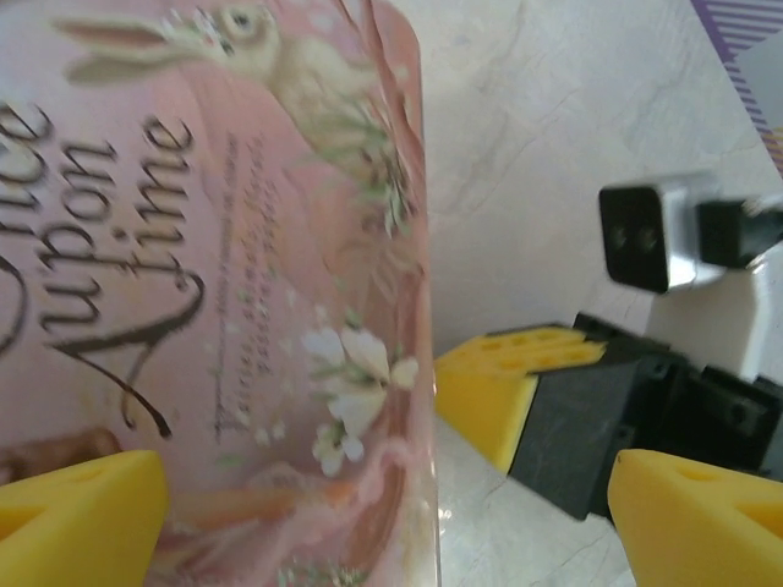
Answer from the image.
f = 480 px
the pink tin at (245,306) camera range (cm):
11.5
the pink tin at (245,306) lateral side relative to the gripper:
left
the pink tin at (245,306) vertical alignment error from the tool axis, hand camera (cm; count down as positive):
-1.9
